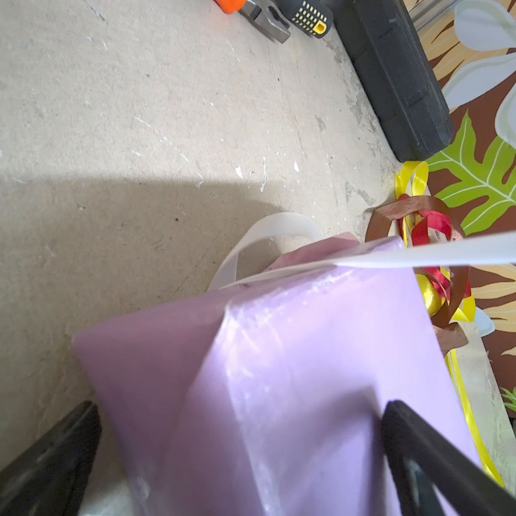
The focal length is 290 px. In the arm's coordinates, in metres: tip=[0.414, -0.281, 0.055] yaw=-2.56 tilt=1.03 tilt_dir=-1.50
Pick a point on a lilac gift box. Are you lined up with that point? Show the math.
Lilac gift box: at (302, 385)
Going straight down, the gripper lands at: (244, 419)
Gap right in the picture ≈ -0.005 m, after correcting for the viewing angle (in raw pixels, the point is right of the landing spot)
Gap up in the picture ≈ 0.011 m
Picture right, in the arm's axes = (cos(yaw), sin(yaw)) = (cos(-2.56), sin(-2.56)) = (-0.836, -0.549)
Picture up, in the arm's axes = (-sin(yaw), cos(yaw)) = (0.549, -0.836)
Move = gap right × picture right + gap up × picture up = -0.005 × (-0.836, -0.549) + 0.011 × (0.549, -0.836) = (0.010, -0.006) m
Goal = tip + move = (0.414, -0.281) + (0.010, -0.006) = (0.424, -0.287) m
Length of the move = √(0.010² + (-0.006)²) = 0.012 m
Lined up (within 0.02 m)? 0.012 < 0.02, so yes
